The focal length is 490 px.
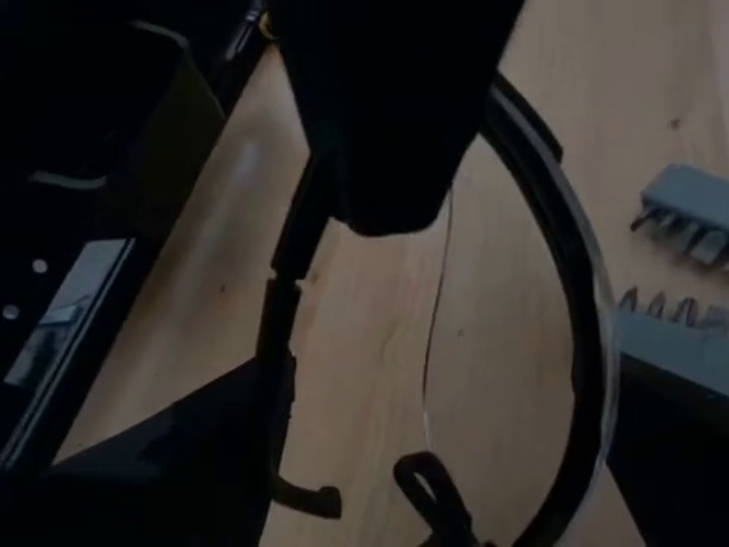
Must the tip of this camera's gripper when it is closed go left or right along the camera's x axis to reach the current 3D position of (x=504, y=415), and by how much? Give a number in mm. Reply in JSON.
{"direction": "right", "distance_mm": 32}

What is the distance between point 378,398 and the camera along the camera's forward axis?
0.198 m

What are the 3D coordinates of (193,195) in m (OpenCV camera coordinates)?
(-0.131, -0.060, 0.386)

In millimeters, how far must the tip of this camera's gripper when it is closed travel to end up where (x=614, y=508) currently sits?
77

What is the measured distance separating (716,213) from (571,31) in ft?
0.478

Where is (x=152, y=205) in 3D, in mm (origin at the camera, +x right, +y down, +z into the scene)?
(-94, -30, 223)

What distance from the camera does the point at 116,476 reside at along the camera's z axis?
0.050m

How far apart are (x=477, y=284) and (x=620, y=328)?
2.41 inches

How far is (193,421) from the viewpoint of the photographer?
0.226 feet

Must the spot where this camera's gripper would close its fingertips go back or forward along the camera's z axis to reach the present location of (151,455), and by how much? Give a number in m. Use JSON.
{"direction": "back", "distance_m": 0.048}

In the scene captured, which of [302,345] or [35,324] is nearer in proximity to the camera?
[302,345]

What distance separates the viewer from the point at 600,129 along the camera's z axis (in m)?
0.207

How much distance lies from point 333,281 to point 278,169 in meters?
0.123

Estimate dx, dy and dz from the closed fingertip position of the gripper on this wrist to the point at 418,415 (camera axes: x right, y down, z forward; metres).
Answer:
(0.004, 0.033, 0.075)

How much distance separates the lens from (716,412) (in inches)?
2.67

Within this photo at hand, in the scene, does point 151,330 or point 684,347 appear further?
point 151,330

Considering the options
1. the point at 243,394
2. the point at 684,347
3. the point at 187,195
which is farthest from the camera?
the point at 187,195

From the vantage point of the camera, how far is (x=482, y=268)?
0.203 meters

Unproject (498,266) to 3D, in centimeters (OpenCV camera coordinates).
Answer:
(5.5, -0.3, 19.9)

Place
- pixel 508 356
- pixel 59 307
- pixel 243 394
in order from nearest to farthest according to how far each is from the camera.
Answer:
pixel 243 394, pixel 508 356, pixel 59 307

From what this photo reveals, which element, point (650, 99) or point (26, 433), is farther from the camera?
point (26, 433)

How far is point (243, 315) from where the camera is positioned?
0.274m

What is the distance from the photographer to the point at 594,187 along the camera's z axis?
19.3 centimetres

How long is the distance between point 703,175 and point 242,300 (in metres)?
0.226

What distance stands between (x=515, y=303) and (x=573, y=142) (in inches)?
3.20

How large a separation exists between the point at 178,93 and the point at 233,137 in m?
0.175

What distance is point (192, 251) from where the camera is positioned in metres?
0.342
